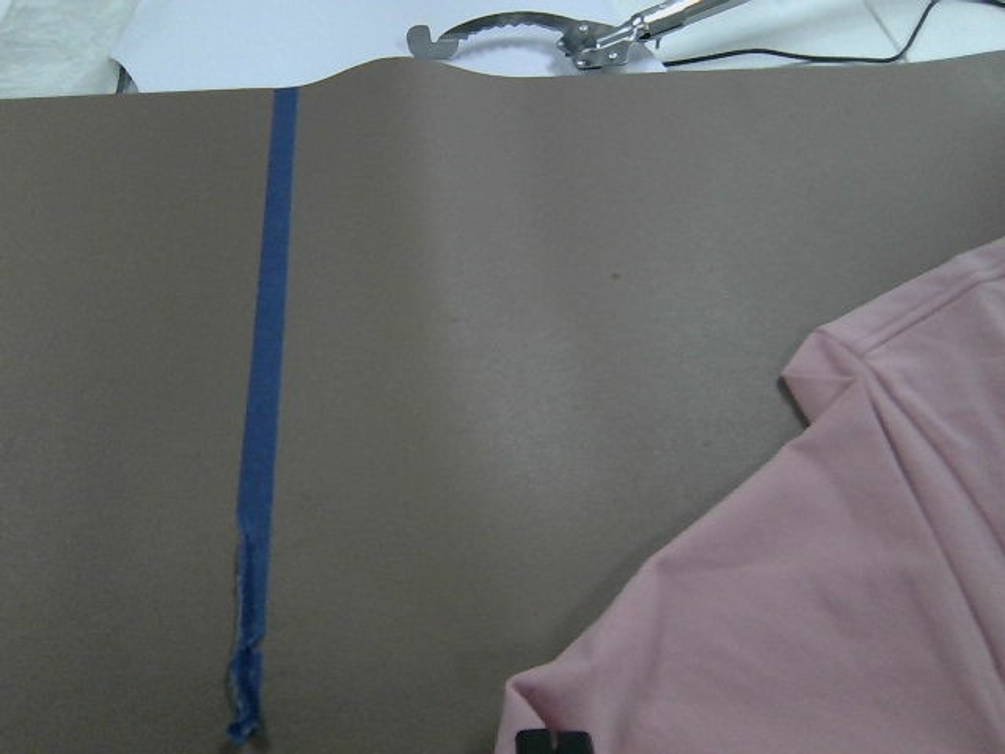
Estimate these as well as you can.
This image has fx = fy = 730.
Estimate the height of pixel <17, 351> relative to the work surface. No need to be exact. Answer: 0 centimeters.
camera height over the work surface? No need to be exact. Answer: 20 centimeters.
